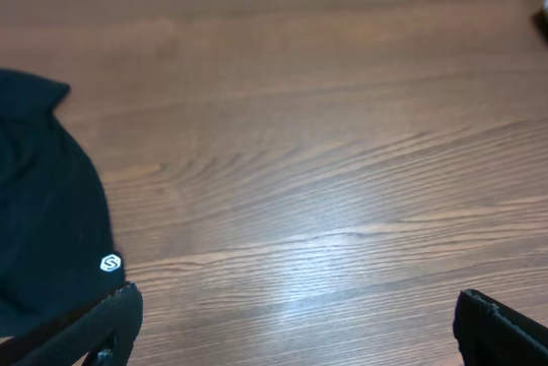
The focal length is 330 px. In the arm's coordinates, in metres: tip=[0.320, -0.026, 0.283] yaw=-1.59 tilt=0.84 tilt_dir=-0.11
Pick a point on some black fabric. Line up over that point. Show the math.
Black fabric: pixel (43, 234)
Spot straight below the gripper: (271, 310)
Offset right in the picture ≈ -0.263 m
Offset up in the picture ≈ 0.077 m
Picture right, in the arm's axes = (cos(yaw), sin(yaw)) = (cos(-1.59), sin(-1.59)) = (-0.019, -1.000)
Picture up, in the arm's axes = (-sin(yaw), cos(yaw)) = (1.000, -0.019)
Move = offset right · picture right + offset up · picture up = -0.263 · (-0.019, -1.000) + 0.077 · (1.000, -0.019) = (0.082, 0.262) m
Goal = tip + move = (0.320, -0.026) + (0.082, 0.262) = (0.402, 0.236) m
Distance to move = √(0.082² + 0.262²) = 0.275 m
Lined up to begin with (within 0.02 m)? 0.275 ≥ 0.02, so no
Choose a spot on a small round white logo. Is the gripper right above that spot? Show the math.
Small round white logo: pixel (111, 262)
Spot straight below the gripper: (271, 310)
Offset right in the picture ≈ -0.179 m
Offset up in the picture ≈ 0.047 m
Picture right, in the arm's axes = (cos(yaw), sin(yaw)) = (cos(-1.59), sin(-1.59)) = (-0.019, -1.000)
Picture up, in the arm's axes = (-sin(yaw), cos(yaw)) = (1.000, -0.019)
Move = offset right · picture right + offset up · picture up = -0.179 · (-0.019, -1.000) + 0.047 · (1.000, -0.019) = (0.050, 0.178) m
Goal = tip + move = (0.320, -0.026) + (0.050, 0.178) = (0.370, 0.152) m
Distance to move = √(0.050² + 0.178²) = 0.185 m
Lined up (within 0.02 m)? 0.185 ≥ 0.02, so no
